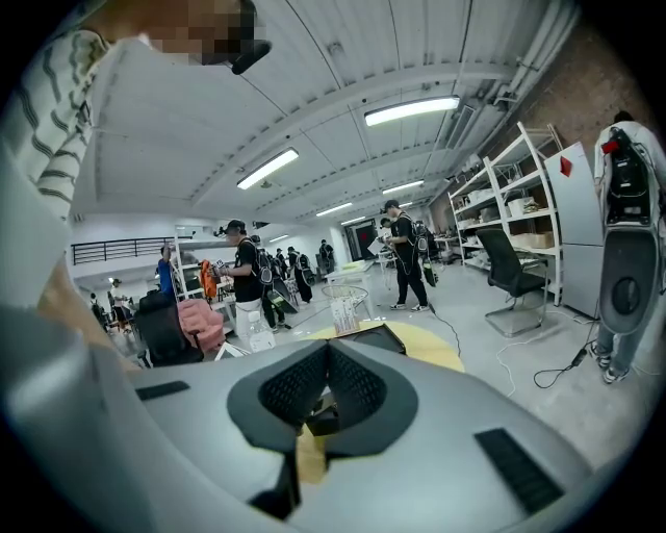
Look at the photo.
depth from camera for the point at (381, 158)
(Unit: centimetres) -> 295.5 centimetres.
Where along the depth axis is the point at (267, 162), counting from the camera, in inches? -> 74.8 inches.
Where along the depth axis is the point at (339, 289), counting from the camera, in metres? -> 1.936 metres.
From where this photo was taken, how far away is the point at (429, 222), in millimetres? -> 4604 millimetres.
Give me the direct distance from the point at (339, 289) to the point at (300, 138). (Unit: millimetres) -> 2333 millimetres.
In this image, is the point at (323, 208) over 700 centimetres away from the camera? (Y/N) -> N.
